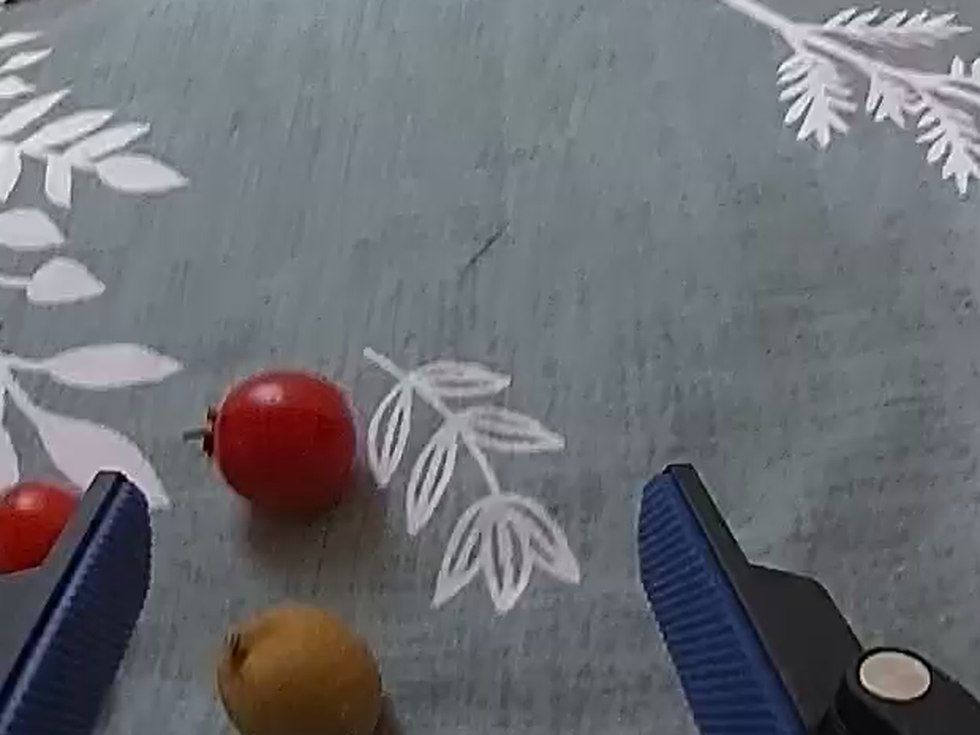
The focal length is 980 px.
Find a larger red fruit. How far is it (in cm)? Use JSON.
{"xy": [285, 444], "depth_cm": 18.4}
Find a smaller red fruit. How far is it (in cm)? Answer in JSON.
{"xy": [21, 530], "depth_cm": 17.9}
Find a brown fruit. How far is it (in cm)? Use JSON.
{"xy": [302, 686], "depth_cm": 14.2}
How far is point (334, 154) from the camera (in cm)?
29.1
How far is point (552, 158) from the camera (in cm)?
26.3
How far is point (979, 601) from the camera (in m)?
0.14
